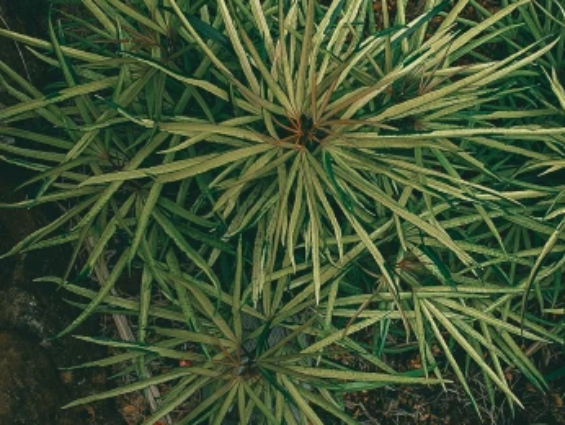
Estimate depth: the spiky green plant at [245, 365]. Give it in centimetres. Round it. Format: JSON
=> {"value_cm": 74}
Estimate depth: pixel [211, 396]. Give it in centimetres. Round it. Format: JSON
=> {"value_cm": 74}
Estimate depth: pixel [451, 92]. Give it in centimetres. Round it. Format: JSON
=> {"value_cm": 72}
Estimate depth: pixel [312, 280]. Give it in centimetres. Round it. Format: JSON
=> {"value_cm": 73}
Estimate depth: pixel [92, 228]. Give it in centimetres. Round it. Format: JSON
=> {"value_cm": 75}
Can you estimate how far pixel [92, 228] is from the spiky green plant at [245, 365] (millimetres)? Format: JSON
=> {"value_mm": 179}
